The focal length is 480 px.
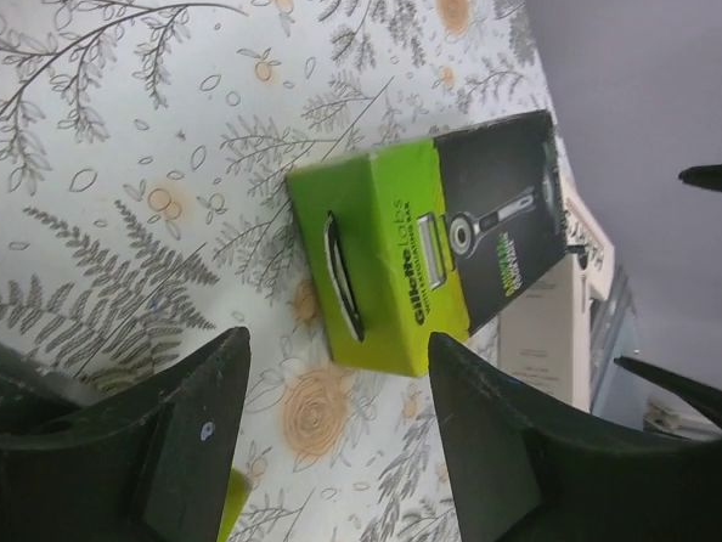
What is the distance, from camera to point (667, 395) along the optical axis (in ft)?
2.272

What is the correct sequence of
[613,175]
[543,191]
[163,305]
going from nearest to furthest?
[163,305] < [543,191] < [613,175]

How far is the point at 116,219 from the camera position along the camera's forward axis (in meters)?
0.165

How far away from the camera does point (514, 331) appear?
0.361 m

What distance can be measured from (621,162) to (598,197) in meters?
0.048

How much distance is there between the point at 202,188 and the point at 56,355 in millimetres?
81

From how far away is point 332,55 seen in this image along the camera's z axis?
24.4 centimetres

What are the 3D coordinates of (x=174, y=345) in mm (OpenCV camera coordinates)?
(-72, 29, 180)

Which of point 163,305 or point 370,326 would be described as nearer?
point 163,305

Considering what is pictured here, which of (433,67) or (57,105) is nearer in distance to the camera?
(57,105)

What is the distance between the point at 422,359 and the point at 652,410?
2.191 ft

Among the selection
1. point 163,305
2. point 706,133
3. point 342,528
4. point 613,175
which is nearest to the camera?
point 163,305

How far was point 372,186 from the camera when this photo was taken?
187 millimetres

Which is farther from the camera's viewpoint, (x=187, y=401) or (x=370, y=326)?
(x=370, y=326)

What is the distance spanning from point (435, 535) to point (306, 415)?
151 mm

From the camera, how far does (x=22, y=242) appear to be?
5.67 inches

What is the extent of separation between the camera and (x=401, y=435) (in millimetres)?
283

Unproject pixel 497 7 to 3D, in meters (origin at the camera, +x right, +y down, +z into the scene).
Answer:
(0.105, -0.202, 0.373)

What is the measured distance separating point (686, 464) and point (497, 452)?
0.045 meters

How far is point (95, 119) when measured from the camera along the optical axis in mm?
160

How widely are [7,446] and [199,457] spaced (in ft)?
0.203

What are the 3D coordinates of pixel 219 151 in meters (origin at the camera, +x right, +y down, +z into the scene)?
(-0.058, -0.049, 0.196)

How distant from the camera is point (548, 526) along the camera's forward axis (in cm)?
6.6
